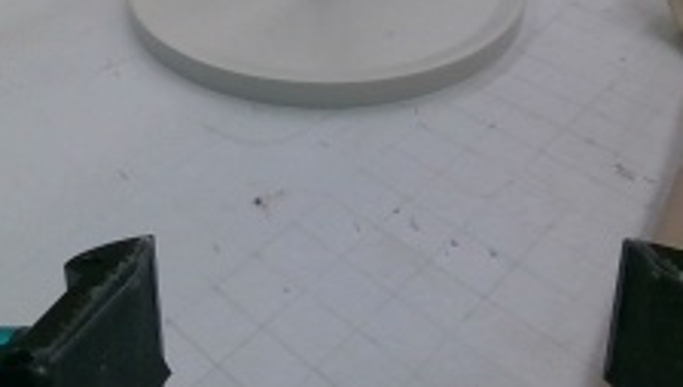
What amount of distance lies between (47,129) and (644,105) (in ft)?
0.872

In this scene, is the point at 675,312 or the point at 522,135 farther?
the point at 522,135

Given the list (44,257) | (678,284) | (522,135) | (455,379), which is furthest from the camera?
(522,135)

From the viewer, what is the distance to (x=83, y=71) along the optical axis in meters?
0.318

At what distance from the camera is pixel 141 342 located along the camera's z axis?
0.092 meters

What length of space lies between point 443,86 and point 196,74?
0.114m

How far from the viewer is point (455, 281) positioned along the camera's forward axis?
231 mm

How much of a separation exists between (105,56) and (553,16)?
23.1cm

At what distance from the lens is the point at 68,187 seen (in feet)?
0.858

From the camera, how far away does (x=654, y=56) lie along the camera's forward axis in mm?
336

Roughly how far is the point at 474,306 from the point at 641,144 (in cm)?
11.9

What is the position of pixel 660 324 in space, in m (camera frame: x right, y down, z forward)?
(0.044, 0.018, 0.092)

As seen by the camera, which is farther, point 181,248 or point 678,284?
point 181,248

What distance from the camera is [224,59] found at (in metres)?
0.307

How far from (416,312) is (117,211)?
12.0 centimetres

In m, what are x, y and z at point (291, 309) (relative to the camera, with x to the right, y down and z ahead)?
(-0.017, 0.039, 0.221)

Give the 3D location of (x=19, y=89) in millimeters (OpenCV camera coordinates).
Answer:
(-150, -48, 307)

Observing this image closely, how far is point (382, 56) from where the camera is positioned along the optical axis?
1.018 ft

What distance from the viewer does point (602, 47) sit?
0.340 meters

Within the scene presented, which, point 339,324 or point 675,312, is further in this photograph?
point 339,324

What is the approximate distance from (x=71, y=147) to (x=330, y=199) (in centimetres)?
11.4

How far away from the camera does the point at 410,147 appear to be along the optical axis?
28.2 centimetres

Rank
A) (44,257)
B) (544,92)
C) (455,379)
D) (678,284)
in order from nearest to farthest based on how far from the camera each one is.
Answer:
(678,284) < (455,379) < (44,257) < (544,92)
